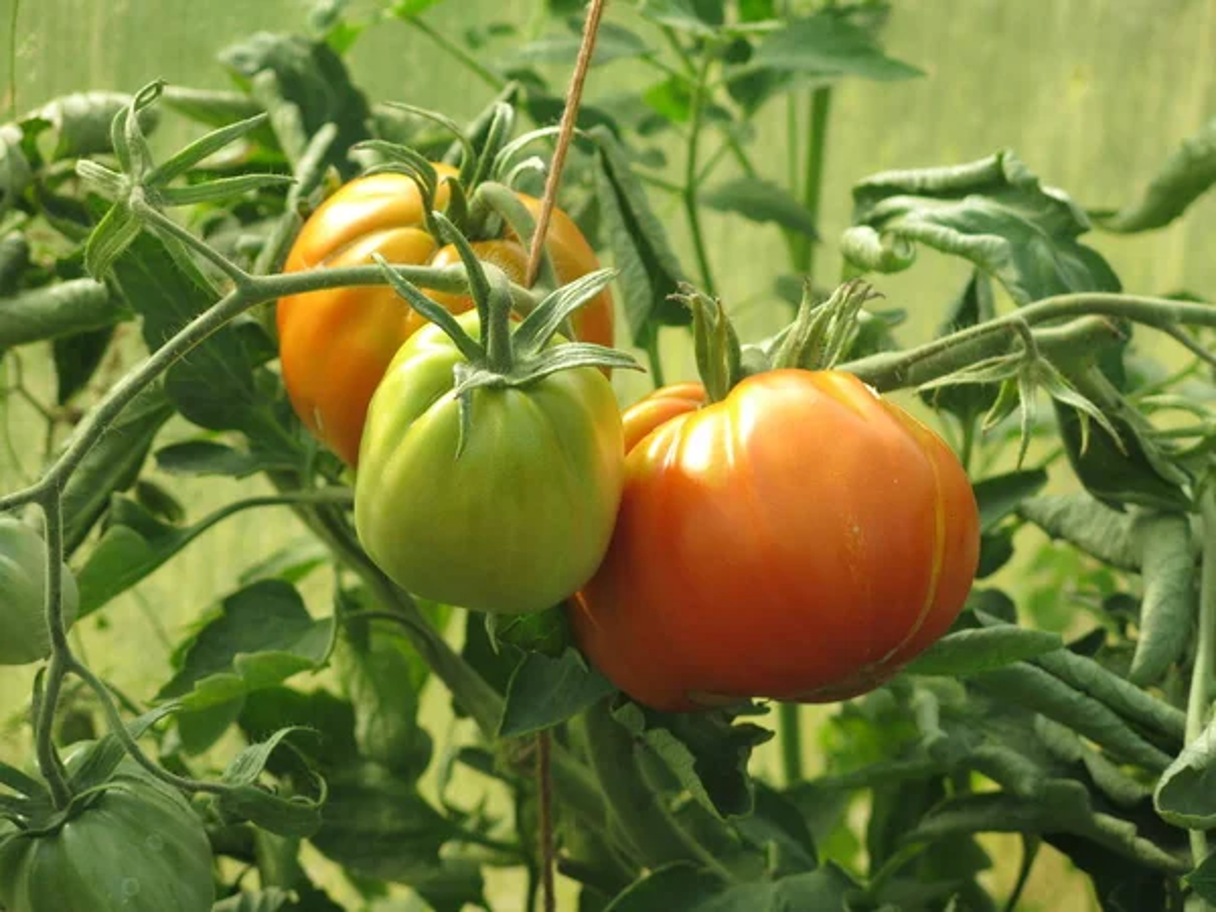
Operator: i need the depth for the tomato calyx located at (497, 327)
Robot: Roughly 506 mm
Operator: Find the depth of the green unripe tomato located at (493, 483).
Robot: Roughly 506 mm
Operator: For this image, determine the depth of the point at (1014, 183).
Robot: Roughly 695 mm
